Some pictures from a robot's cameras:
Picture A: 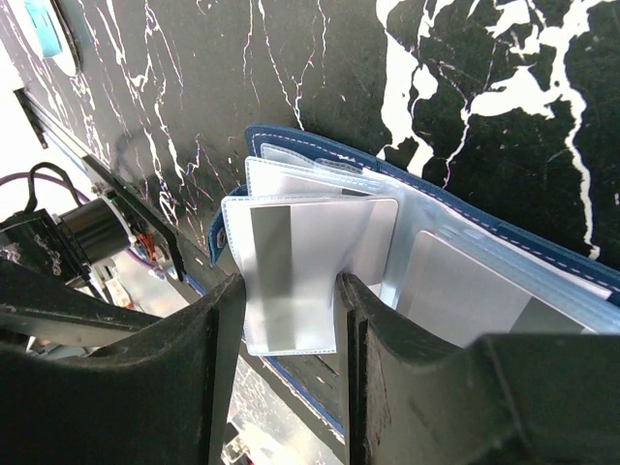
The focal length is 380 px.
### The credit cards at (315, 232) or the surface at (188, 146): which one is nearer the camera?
the credit cards at (315, 232)

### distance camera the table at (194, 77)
18.7 cm

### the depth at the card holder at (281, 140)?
15.0 cm

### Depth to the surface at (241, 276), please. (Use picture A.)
14.0 cm

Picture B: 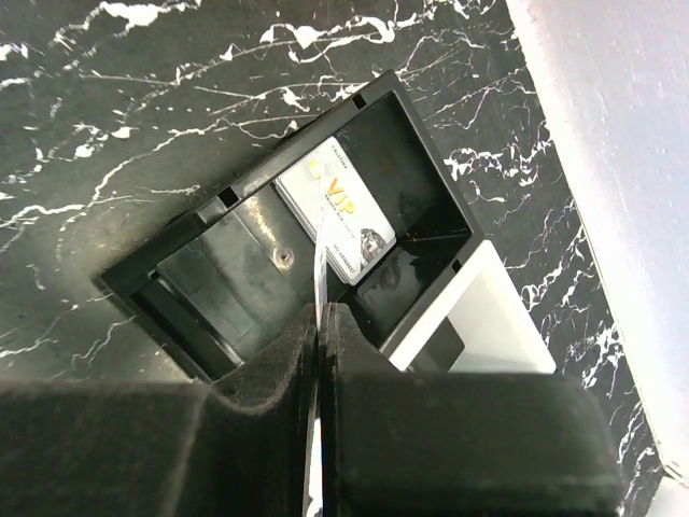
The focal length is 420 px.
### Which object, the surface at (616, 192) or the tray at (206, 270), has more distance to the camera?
the surface at (616, 192)

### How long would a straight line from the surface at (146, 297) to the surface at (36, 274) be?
6.0 cm

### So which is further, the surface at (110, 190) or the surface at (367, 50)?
the surface at (367, 50)

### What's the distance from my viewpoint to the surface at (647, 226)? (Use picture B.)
45.7 cm

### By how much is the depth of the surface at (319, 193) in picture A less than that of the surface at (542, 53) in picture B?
30.8 cm

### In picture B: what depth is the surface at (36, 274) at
20.5 cm

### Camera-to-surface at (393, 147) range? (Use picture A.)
12.2 cm

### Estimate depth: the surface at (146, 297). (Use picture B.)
19.7 cm

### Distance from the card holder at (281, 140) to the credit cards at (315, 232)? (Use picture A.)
4.3 cm

